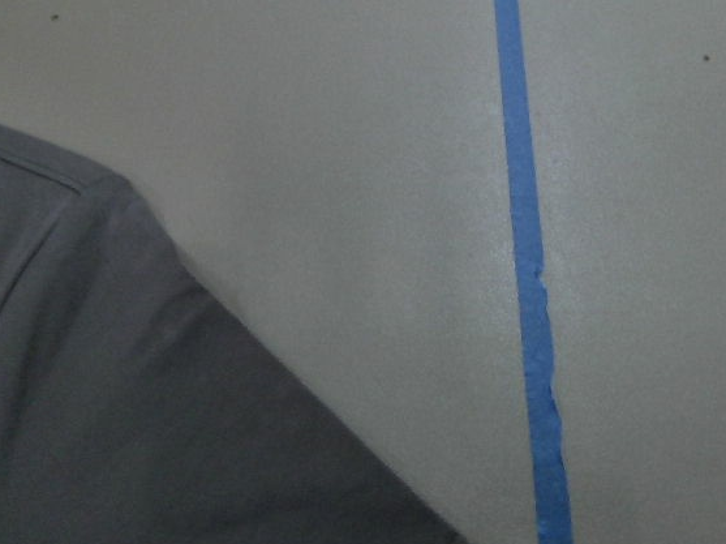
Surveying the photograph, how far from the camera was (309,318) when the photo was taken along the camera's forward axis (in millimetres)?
216

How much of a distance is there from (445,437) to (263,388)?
0.06m

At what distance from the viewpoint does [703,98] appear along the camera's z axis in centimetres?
22.8

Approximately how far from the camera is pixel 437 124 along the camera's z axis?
24.1 centimetres

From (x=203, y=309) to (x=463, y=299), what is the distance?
95 mm

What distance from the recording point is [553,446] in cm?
18.6

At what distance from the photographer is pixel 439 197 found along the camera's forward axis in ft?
0.75

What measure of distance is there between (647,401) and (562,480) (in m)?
0.04

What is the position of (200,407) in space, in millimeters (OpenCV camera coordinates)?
(-56, 46, 209)

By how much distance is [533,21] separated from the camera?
0.836 feet

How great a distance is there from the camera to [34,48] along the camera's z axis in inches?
11.52

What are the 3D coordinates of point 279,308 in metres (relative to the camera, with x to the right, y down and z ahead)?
(-0.030, 0.013, 0.219)

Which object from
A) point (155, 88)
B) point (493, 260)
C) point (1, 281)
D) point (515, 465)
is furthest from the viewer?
point (155, 88)

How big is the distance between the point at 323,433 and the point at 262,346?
0.126 feet

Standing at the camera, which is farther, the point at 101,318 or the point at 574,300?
the point at 101,318

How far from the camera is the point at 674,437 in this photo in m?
0.18

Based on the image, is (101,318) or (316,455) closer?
(316,455)

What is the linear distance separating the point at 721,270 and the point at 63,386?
233 millimetres

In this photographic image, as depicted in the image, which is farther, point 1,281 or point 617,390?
point 1,281

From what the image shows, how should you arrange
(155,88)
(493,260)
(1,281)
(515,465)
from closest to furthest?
(515,465), (493,260), (1,281), (155,88)

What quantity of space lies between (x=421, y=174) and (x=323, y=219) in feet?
0.14

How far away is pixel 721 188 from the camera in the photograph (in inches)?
8.34

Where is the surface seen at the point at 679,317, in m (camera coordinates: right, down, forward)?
(0.105, 0.015, 0.196)
